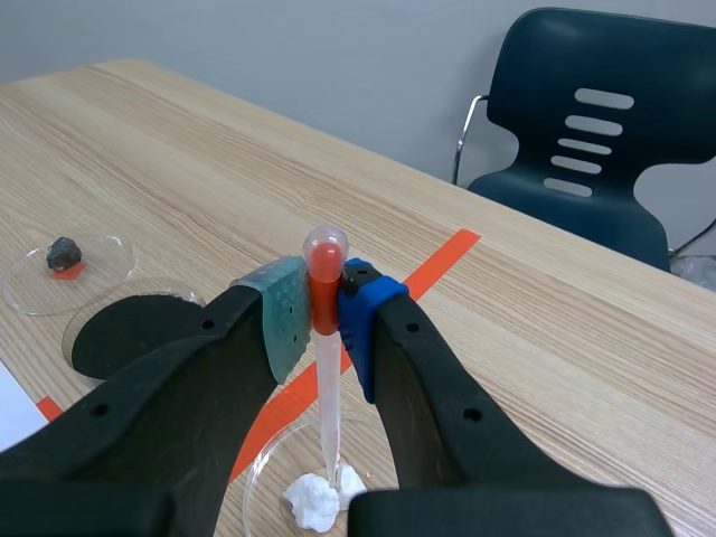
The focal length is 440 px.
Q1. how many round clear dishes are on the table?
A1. There are three round clear dishes on the table.

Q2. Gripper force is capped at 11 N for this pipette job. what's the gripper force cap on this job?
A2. The gripper force cap is 11 N.

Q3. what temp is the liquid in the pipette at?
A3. Can't tell the liquid's temperature from a photo.

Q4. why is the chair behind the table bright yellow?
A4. The chair isn't yellow, it's a dark blue.

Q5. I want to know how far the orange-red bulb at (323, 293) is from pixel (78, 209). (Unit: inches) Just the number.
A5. 15.1

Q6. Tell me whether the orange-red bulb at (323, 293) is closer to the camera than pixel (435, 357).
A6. No.

